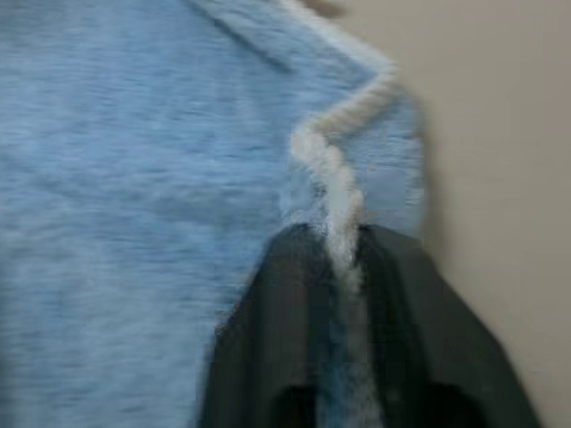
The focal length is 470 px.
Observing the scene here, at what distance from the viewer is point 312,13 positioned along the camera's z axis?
134mm

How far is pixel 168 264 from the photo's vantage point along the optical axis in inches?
4.16

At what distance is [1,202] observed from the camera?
111 mm

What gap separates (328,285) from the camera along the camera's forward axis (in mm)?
80

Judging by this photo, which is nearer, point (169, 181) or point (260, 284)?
point (260, 284)

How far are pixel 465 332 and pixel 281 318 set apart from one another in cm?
2.5

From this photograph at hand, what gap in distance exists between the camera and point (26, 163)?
0.118m

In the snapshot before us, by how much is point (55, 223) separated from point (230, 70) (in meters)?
0.061

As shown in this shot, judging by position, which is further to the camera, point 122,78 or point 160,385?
point 122,78

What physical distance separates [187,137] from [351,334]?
0.065 meters

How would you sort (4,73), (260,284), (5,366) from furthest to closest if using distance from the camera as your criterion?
(4,73) > (5,366) > (260,284)

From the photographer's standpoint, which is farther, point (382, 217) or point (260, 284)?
point (382, 217)

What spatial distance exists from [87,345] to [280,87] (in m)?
0.078

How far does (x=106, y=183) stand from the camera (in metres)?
0.113

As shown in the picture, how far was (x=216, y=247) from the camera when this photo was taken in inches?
4.12

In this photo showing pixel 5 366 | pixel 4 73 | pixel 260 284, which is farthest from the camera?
pixel 4 73

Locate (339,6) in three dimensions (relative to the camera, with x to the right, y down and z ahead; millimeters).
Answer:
(16, -63, 138)

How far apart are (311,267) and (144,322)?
0.149 feet

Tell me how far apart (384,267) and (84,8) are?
12.8cm

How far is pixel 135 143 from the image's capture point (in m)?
0.119

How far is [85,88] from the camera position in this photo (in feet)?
0.428

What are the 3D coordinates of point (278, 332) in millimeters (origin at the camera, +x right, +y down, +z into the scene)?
(-1, 16, 64)

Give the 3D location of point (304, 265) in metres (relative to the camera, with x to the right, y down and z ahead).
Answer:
(0.003, 0.008, 0.074)
